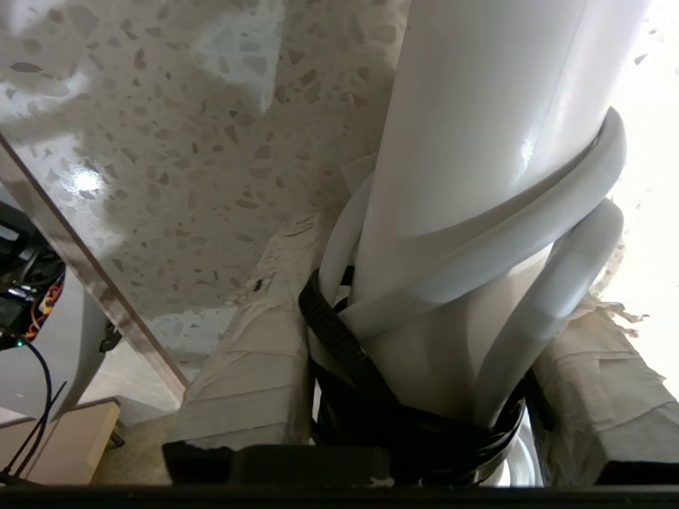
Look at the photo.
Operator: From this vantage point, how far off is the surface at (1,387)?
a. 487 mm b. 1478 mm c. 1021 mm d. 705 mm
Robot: c. 1021 mm
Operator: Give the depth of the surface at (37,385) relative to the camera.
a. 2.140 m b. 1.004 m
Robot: b. 1.004 m
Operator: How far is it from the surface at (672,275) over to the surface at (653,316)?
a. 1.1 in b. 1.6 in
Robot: b. 1.6 in
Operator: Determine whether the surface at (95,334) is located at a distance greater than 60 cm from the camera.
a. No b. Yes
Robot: b. Yes
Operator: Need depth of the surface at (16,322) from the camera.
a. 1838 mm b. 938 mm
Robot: b. 938 mm
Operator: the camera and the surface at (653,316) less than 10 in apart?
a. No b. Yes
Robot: a. No
